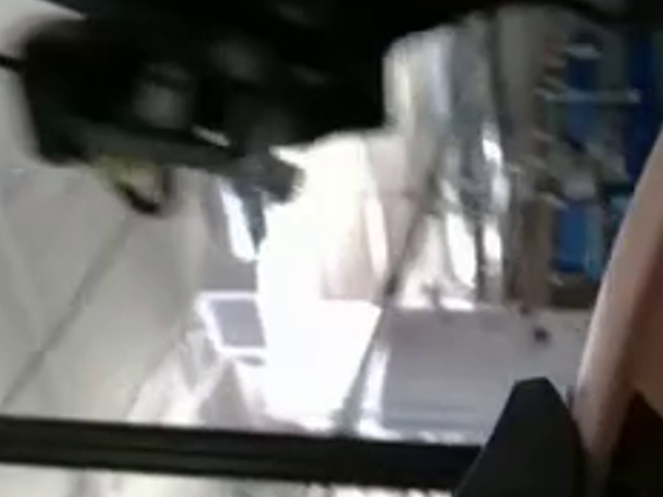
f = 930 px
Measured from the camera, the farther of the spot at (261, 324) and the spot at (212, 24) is the spot at (261, 324).
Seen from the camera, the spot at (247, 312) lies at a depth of 4.14 m.
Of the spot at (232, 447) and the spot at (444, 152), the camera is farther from the spot at (444, 152).
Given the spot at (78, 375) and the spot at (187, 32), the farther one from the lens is the spot at (78, 375).
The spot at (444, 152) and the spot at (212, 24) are 4.14 m apart.
